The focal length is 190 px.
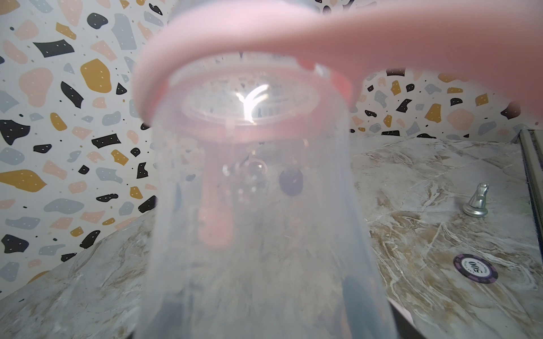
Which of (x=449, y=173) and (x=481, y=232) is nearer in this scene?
(x=481, y=232)

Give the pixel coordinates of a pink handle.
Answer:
(426, 44)

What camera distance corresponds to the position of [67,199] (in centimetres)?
43.5

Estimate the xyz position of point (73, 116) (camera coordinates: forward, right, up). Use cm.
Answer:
(41.8, -43.2, 12.5)

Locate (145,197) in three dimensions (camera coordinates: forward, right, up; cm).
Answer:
(55.5, -36.0, -5.8)

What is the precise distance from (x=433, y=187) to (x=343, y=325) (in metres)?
0.460

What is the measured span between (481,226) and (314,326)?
41.0 cm

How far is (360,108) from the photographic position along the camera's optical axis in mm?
716

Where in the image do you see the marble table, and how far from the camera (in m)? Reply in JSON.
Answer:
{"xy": [411, 181], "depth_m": 0.428}

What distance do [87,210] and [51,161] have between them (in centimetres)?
12.5

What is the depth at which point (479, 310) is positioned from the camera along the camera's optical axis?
0.223 metres

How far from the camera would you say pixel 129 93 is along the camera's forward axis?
0.483 meters

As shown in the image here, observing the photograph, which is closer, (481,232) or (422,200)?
(481,232)

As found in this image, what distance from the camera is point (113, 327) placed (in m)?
0.286

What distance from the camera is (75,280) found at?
1.237 feet

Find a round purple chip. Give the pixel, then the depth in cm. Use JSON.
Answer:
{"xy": [475, 268], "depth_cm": 26.0}

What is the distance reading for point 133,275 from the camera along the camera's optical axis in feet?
1.182

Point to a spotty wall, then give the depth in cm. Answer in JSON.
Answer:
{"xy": [73, 117], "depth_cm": 41.9}

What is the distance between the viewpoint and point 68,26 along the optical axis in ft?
1.278

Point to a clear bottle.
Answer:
[258,229]

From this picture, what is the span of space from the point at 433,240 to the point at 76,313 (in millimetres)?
603

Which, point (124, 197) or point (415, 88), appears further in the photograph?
point (415, 88)
